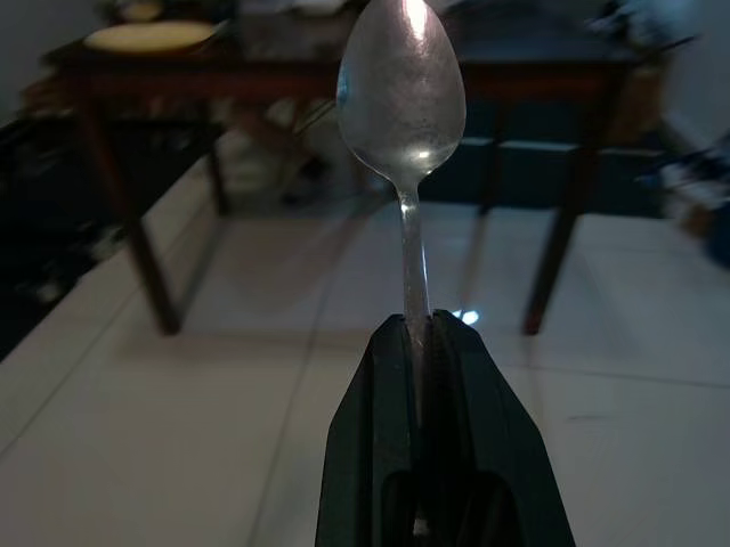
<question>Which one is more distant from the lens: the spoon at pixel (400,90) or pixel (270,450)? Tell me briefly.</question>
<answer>It's pixel (270,450).</answer>
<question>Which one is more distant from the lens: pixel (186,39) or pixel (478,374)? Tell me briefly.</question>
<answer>It's pixel (186,39).</answer>
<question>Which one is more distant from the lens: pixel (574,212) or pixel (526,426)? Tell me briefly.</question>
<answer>It's pixel (574,212).</answer>
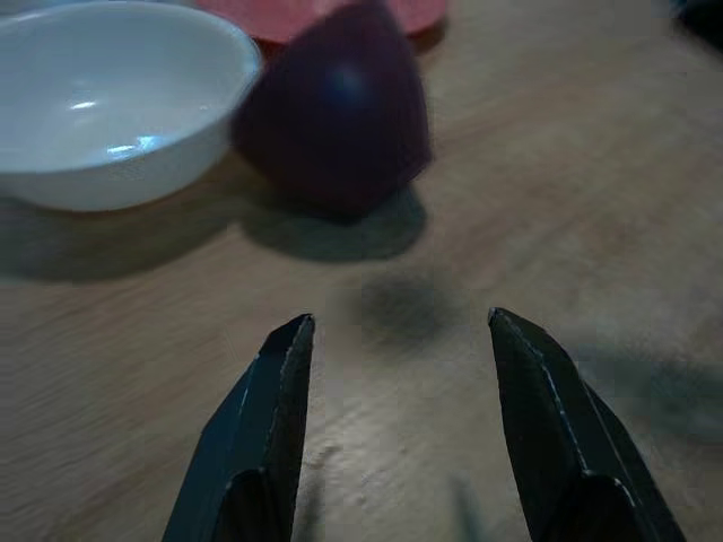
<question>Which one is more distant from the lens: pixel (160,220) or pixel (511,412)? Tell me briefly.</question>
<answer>It's pixel (160,220).</answer>
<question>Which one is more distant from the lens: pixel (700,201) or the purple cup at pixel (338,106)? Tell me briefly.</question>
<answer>It's pixel (700,201).</answer>
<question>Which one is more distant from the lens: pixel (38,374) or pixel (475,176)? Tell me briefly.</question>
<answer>It's pixel (475,176).</answer>
